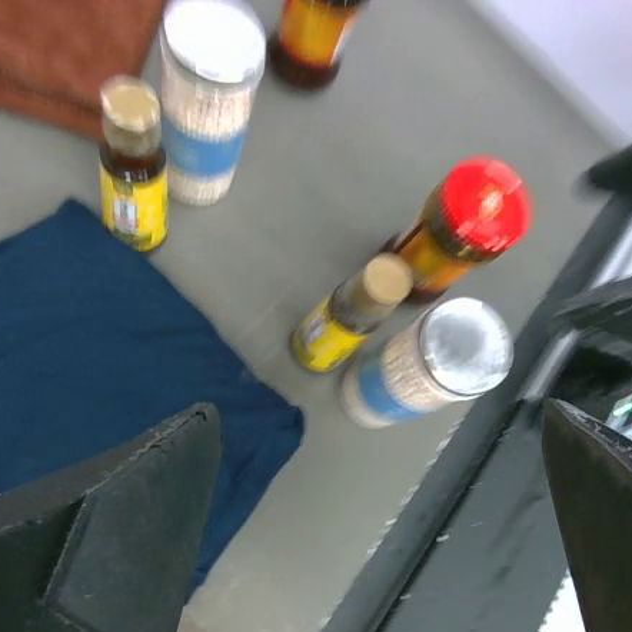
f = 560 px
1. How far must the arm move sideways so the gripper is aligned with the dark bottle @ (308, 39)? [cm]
5.8 centimeters left
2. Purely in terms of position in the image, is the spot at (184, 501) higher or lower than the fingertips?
lower
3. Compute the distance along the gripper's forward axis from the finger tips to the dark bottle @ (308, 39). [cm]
39.3 centimeters
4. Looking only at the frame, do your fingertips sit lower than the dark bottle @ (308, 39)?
yes
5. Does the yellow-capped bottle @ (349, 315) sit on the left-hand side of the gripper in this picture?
yes
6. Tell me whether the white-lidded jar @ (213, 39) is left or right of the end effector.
left
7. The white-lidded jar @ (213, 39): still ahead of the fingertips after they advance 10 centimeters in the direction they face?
yes
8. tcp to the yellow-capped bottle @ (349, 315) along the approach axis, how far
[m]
0.149 meters
